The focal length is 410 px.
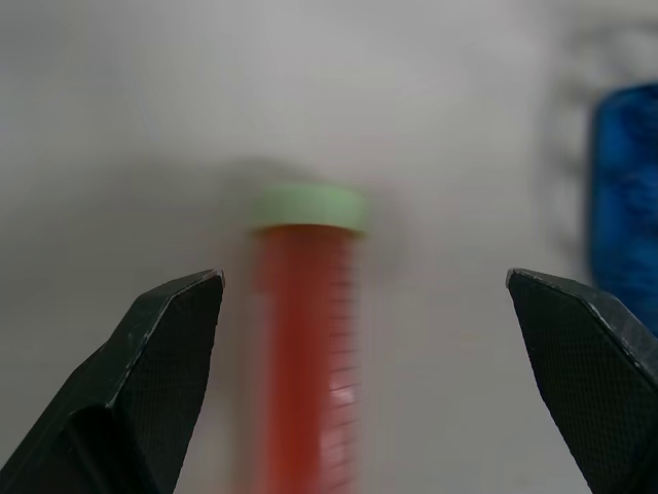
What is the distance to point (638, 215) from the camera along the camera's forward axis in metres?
0.165

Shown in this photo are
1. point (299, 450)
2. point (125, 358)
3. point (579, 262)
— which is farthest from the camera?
point (579, 262)

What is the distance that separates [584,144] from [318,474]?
0.177m

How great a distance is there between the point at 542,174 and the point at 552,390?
120mm

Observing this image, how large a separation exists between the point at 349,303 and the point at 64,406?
3.22 inches

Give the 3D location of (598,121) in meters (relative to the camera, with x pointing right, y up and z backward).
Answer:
(0.125, 0.057, -0.184)

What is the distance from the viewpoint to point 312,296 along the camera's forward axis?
116 millimetres

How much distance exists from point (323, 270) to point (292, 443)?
4.8 centimetres

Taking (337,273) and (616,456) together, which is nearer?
(616,456)

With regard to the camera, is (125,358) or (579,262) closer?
(125,358)

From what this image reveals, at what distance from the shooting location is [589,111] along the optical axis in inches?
7.36

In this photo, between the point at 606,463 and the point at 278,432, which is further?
the point at 278,432

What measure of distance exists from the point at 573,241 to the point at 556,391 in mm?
114

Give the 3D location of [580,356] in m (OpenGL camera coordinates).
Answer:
(0.045, -0.020, -0.072)

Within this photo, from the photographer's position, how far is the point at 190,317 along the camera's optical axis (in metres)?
0.080

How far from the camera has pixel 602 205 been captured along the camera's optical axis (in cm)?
17.2

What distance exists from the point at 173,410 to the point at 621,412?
0.238 feet

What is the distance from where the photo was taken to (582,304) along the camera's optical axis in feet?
0.232

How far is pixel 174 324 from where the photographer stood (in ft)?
0.236

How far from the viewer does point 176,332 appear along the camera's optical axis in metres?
0.073

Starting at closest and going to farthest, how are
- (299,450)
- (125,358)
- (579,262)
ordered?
(125,358) → (299,450) → (579,262)

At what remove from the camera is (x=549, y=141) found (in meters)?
0.178

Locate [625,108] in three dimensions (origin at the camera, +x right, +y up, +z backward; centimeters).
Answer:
(13.1, 6.1, -17.7)
